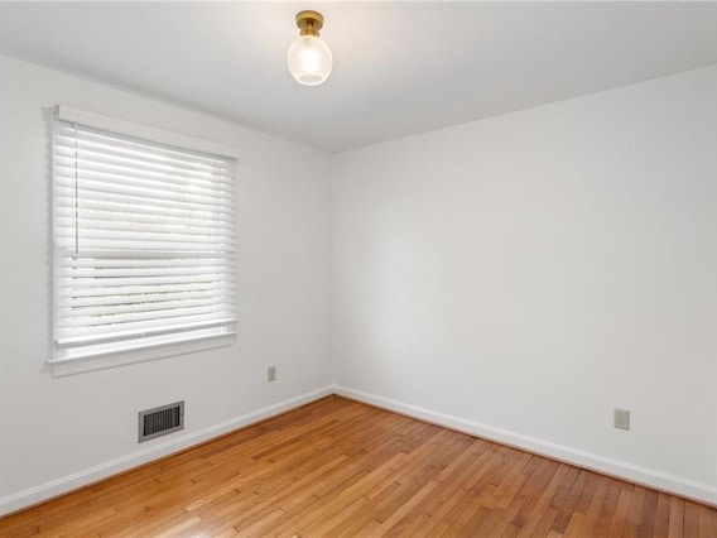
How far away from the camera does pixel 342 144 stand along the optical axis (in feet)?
12.4

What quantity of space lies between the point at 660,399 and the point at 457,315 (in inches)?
53.0

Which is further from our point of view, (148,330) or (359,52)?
(148,330)

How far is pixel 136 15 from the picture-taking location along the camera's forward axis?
5.92 feet

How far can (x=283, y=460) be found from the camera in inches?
107

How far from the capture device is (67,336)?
234 centimetres

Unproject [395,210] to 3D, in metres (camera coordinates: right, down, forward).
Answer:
(0.33, -0.52, 3.63)

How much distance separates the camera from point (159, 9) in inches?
69.4

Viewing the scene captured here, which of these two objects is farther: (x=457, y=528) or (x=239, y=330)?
(x=239, y=330)

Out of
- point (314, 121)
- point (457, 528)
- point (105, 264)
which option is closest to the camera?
point (457, 528)

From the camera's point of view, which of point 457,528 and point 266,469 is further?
point 266,469

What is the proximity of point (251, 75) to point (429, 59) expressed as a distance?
102 cm

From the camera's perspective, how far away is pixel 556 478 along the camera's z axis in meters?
2.54

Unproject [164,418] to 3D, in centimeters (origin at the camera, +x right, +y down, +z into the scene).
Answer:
(-132, 102, 278)

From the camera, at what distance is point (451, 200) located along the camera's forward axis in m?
3.29

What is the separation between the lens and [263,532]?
6.56 feet

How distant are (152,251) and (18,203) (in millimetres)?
734

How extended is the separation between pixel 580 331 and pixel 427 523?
5.01 feet

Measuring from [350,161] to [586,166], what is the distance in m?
2.05

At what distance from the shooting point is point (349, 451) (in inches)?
113

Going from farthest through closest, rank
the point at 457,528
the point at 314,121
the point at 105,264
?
the point at 314,121, the point at 105,264, the point at 457,528

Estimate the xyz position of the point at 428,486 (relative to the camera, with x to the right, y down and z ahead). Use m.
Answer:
(0.41, 1.28, 2.43)

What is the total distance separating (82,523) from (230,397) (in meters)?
1.24
